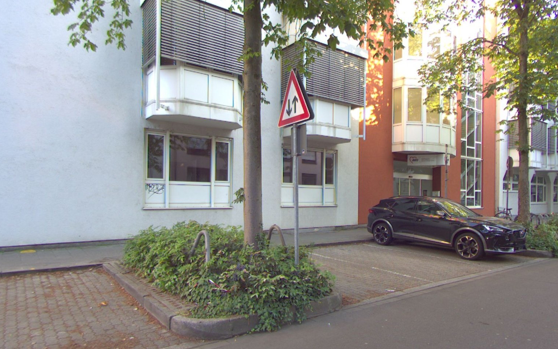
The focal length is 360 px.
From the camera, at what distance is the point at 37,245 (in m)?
8.28

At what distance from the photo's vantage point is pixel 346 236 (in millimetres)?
11522

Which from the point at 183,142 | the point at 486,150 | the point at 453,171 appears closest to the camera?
the point at 183,142

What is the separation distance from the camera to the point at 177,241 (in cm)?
565

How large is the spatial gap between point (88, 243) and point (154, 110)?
11.8ft

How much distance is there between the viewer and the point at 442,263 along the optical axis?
7.99 metres

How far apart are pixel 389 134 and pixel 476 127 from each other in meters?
9.19

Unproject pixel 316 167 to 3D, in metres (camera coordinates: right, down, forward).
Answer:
(1.70, -0.30, 16.29)

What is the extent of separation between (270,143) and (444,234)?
6.07 meters

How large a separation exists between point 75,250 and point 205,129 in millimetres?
4733

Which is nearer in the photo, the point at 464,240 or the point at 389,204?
the point at 464,240

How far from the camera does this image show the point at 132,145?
9.64 metres

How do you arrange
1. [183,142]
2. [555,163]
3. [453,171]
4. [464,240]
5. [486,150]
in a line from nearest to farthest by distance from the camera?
1. [464,240]
2. [183,142]
3. [453,171]
4. [486,150]
5. [555,163]

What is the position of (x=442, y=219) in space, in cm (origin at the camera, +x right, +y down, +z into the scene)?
(448, 118, 979)

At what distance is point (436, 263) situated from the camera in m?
8.06

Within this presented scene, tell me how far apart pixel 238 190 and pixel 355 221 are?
10.8 meters

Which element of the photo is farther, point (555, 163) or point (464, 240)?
point (555, 163)

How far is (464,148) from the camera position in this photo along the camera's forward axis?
838 inches

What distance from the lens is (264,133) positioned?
12177 mm

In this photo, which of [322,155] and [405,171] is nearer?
[322,155]

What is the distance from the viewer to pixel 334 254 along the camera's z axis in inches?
350

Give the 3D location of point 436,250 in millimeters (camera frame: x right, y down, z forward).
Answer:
(4415, 2039, 10000)

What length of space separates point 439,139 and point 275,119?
13602mm
